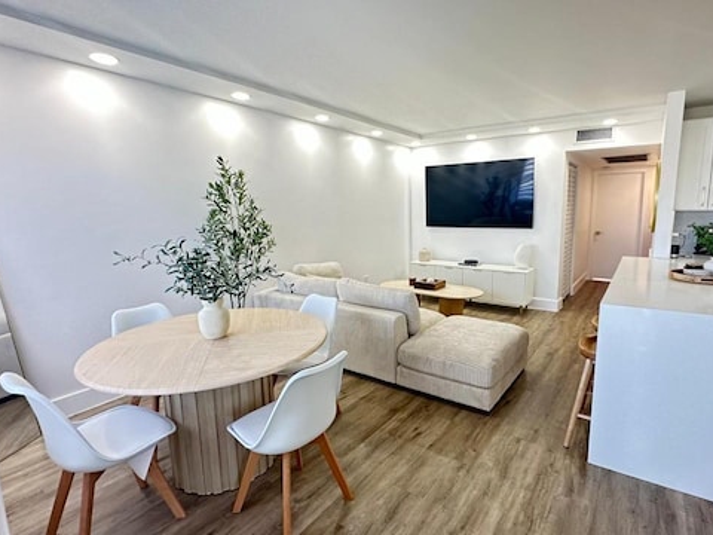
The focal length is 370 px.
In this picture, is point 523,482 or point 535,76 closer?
point 523,482

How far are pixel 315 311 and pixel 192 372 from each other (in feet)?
3.95

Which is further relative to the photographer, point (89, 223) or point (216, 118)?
point (216, 118)

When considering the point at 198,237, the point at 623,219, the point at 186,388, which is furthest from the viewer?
the point at 623,219

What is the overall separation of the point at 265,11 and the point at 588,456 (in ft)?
10.6

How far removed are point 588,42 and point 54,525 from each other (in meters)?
4.01

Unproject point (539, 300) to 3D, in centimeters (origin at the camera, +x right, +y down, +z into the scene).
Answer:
(271, 49, 517)

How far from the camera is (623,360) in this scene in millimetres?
1905

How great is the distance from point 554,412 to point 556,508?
3.14 feet

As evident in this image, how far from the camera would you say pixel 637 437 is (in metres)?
1.90

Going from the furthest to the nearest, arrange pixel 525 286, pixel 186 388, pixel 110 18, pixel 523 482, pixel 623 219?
pixel 623 219 → pixel 525 286 → pixel 110 18 → pixel 523 482 → pixel 186 388

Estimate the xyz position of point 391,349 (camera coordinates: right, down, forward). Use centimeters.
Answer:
(30, 67, 300)

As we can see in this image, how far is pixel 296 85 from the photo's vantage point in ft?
11.7

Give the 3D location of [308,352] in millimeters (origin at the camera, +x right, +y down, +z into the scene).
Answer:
(-224, 422, 1881)

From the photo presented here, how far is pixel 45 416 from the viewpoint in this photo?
156 cm

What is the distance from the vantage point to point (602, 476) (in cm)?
196

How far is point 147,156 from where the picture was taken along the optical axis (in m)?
3.39

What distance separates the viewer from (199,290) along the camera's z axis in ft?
6.71

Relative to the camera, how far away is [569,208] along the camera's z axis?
5.16m

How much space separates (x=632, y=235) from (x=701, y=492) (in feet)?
19.7

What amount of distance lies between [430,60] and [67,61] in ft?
8.70

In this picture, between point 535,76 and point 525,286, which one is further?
point 525,286

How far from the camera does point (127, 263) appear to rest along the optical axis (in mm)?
3301
